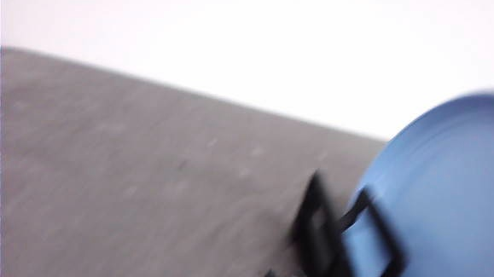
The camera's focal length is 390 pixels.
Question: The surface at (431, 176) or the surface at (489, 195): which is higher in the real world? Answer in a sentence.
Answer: The one that's higher is the surface at (489, 195).

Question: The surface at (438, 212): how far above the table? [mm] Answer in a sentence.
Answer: Relative to the table, the height of the surface at (438, 212) is 88 mm.

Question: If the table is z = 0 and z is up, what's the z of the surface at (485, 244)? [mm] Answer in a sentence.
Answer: Relative to the table, the height of the surface at (485, 244) is 102 mm.

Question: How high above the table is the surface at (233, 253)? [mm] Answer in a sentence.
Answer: Measured up from the table, the surface at (233, 253) is at 0 mm.

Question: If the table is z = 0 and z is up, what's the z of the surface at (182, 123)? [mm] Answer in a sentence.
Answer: The surface at (182, 123) is 0 mm above the table.

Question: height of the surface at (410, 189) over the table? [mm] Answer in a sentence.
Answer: Relative to the table, the height of the surface at (410, 189) is 84 mm.

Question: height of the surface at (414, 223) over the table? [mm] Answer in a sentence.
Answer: The surface at (414, 223) is 67 mm above the table.

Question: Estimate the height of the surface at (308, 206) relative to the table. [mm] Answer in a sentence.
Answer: Measured up from the table, the surface at (308, 206) is at 41 mm.

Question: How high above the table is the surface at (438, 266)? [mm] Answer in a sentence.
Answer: Measured up from the table, the surface at (438, 266) is at 63 mm.

